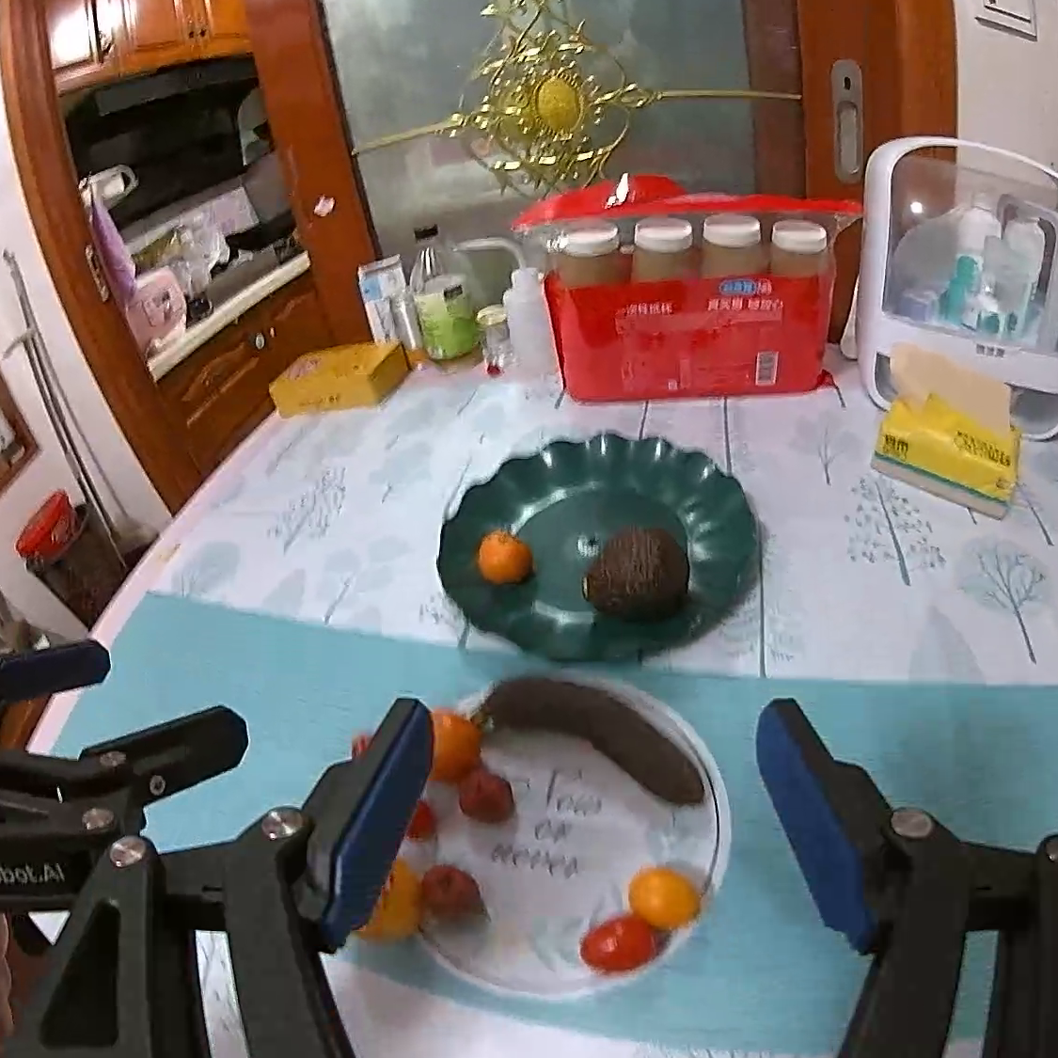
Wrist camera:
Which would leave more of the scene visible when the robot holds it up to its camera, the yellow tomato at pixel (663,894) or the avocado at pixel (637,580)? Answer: The yellow tomato.
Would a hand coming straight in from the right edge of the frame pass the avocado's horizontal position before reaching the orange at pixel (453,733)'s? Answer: Yes.
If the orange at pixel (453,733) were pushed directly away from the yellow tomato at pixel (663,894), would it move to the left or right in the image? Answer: Left.
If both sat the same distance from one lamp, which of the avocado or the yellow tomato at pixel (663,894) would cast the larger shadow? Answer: The avocado.
